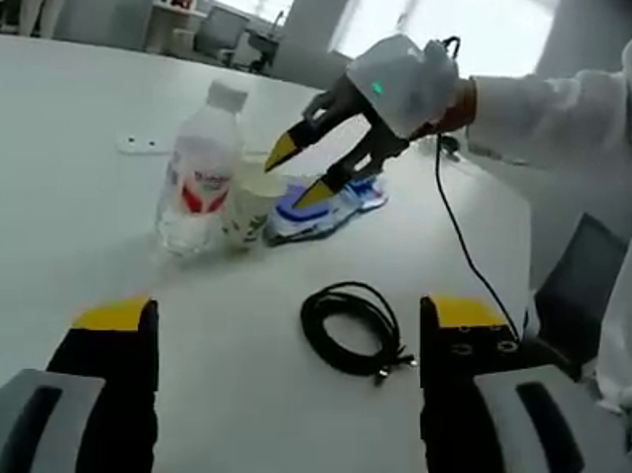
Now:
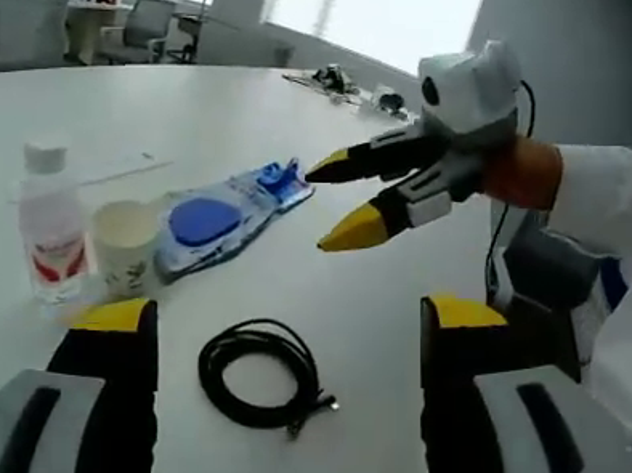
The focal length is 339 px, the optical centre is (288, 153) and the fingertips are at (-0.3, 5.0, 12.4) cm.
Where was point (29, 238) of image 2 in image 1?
[186, 165]
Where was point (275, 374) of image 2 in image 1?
[365, 330]
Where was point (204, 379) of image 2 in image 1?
[306, 326]
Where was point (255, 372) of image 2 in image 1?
[349, 326]
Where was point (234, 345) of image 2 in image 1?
[332, 302]
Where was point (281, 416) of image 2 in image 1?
[370, 365]
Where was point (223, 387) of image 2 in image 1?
[325, 333]
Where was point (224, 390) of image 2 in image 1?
[325, 336]
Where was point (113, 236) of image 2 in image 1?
[251, 184]
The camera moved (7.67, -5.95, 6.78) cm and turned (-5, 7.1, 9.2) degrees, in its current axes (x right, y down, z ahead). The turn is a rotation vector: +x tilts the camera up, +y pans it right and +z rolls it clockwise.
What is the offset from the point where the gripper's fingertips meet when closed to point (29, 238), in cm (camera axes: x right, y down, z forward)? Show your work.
In image 1: (186, 165)
Lens distortion: too large to triangulate
Depth ≈ 18.9 cm
Right of the camera ≈ -19.0 cm
Down from the camera ≈ 6.2 cm
Offset = (right, down, depth) - fingertips = (-19.0, 6.2, 18.9) - (-0.3, 5.0, 12.4) = (-18.7, 1.2, 6.5) cm
Is that point where the fingertips would close? no
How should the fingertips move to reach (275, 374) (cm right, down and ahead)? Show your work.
In image 1: (365, 330)
Lens distortion: too large to triangulate
Depth ≈ 26.7 cm
Right of the camera ≈ -1.3 cm
Down from the camera ≈ 20.6 cm
Offset = (right, down, depth) - fingertips = (-1.3, 20.6, 26.7) - (-0.3, 5.0, 12.4) = (-1.0, 15.6, 14.3) cm
Is that point where the fingertips would close? no
